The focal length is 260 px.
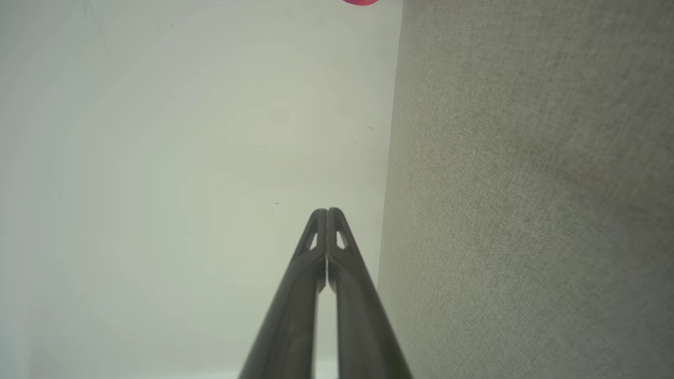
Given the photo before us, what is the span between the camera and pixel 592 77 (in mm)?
111

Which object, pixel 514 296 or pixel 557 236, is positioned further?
pixel 514 296

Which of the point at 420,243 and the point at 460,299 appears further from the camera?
the point at 420,243

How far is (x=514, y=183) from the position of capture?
16.1 centimetres

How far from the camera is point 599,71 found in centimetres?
10.7

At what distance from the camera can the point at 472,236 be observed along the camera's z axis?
0.666 feet

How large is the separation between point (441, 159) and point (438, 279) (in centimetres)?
11.9

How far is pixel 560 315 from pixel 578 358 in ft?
0.069

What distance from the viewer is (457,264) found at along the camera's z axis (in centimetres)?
22.6

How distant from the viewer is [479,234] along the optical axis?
0.640ft

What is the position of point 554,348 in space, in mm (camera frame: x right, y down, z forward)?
(119, 76, 137)

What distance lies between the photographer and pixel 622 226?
103mm

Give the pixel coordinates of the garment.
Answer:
(360, 2)

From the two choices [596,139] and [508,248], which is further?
[508,248]

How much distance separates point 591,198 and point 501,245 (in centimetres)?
6.5

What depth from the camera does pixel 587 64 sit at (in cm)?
11.2

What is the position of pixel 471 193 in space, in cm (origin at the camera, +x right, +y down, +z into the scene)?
(10.5, -1.3, 20.3)

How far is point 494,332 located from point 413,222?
168 millimetres
